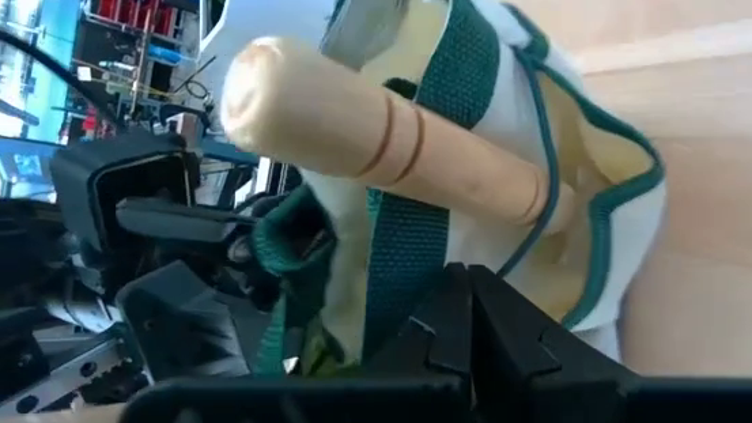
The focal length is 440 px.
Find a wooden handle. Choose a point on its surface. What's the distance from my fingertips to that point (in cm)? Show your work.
Where the fingertips would meet: at (472, 284), depth ≈ 10.9 cm
Wooden handle: at (305, 114), depth ≈ 7.7 cm
Forward = object depth − fingertip depth = 7.7 − 10.9 = -3.2 cm
Right of the fingertips ≈ -3.2 cm
Down from the fingertips ≈ -3.5 cm
Straight-line distance = √(forward² + right² + down²) = √((-3.2)² + (-3.2)² + (-3.5)²) = 5.7 cm
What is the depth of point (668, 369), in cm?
17.3
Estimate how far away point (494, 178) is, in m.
0.11
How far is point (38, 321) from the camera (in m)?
0.18
